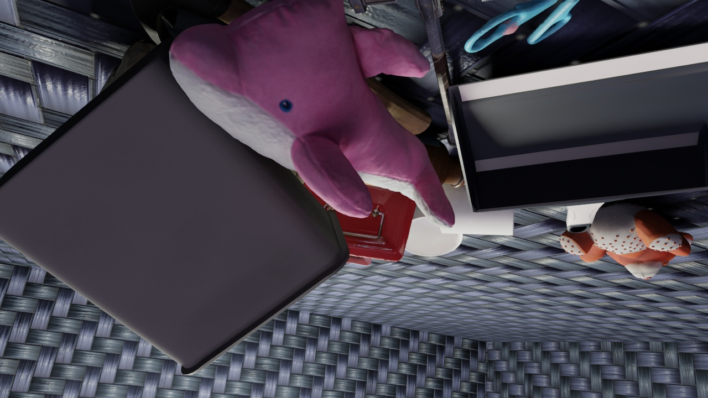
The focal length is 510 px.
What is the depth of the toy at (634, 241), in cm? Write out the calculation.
Edges: (559, 240), (692, 236)
Actual size ≈ 20.0 cm
Size in the image = √((692 − 559)² + (240 − 236)²) = 133 px
Distance = focal length × actual size ÷ size in the image = 510 × 20.0 ÷ 133 = 76.7 cm
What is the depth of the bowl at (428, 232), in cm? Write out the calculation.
Edges: (413, 217), (459, 245)
Actual size ≈ 8.8 cm
Size in the image = √((459 − 413)² + (245 − 217)²) = 54 px
Distance = focal length × actual size ÷ size in the image = 510 × 8.8 ÷ 54 = 83.1 cm
